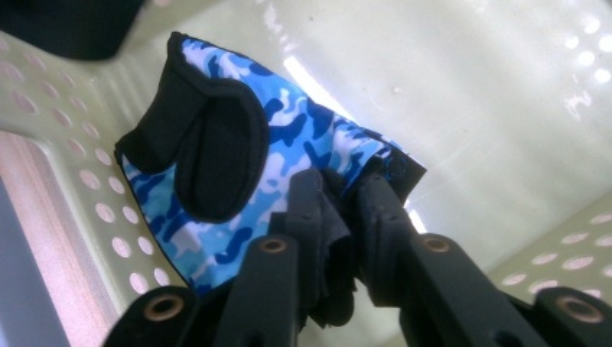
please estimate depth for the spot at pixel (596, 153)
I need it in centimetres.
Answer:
It's about 15 centimetres away.
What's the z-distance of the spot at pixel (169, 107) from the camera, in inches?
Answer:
Roughly 4 inches.
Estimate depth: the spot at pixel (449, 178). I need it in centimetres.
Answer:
Close to 15 centimetres.
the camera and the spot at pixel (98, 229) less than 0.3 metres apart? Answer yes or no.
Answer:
Yes.
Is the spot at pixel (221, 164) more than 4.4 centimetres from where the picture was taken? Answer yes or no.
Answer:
Yes.
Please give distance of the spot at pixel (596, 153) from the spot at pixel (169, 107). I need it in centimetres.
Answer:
I'd say 19 centimetres.
